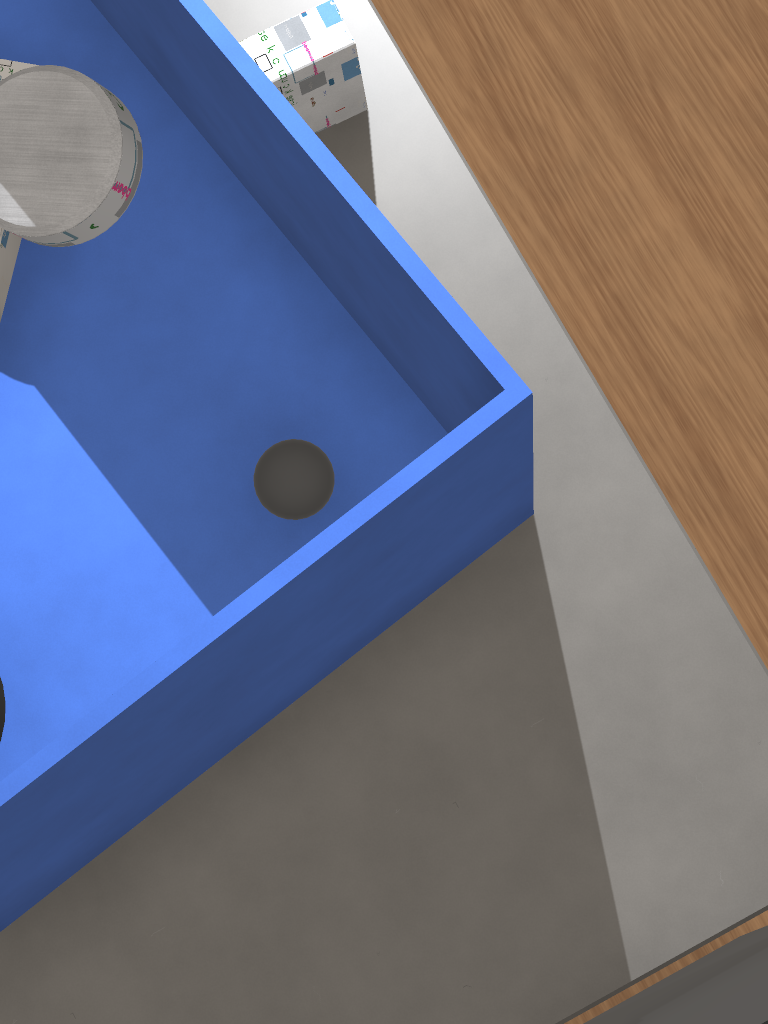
Operator: Give the depth of the ball @ <294, 479> relative to the camera. [millimeters]
Robot: 1069
Operator: Range to pixel <458, 201> in millimeters?
Robot: 1139
Operator: what is distance of the can @ <64, 156> to the camera
[millimeters]
Robot: 1072
Operator: What's the depth to pixel <223, 97> in millimeters?
Robot: 1007
Operator: Estimate the camera's range to pixel <57, 443>. [millimeters]
Robot: 1122
Operator: What is the distance between the camera and pixel <232, 398> in millimeters?
Robot: 1121
Operator: What depth does the camera see pixel <42, 405> at in millimeters?
Robot: 1127
Operator: Give me the direct distance from pixel <311, 314> to the ball @ <294, 479>. [millimeters]
Robot: 104
